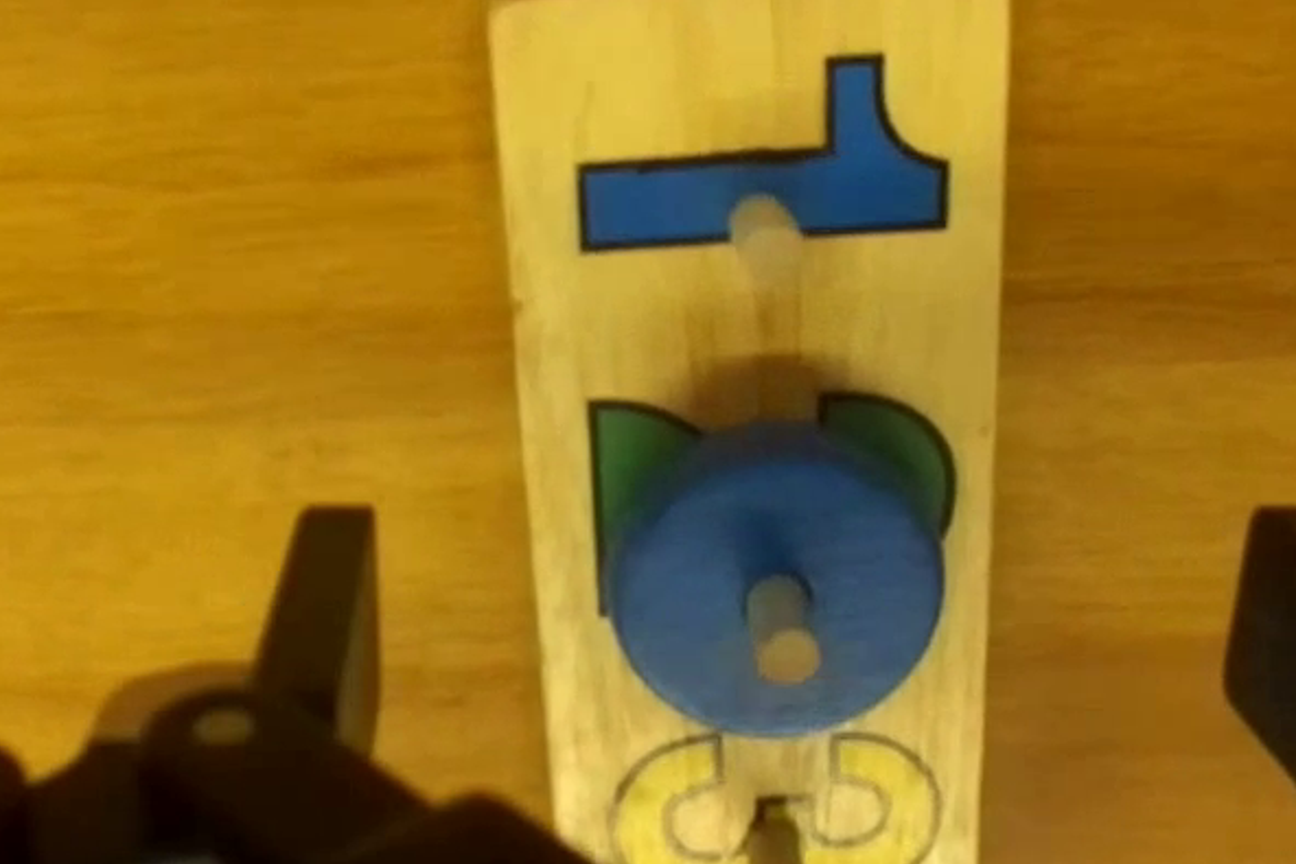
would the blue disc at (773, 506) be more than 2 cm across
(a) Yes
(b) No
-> (a) Yes
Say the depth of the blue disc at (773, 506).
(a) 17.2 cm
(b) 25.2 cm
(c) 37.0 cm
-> (a) 17.2 cm
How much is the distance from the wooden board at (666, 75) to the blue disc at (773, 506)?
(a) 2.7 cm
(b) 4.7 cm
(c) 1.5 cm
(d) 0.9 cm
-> (b) 4.7 cm
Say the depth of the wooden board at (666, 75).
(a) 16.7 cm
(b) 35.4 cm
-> (a) 16.7 cm
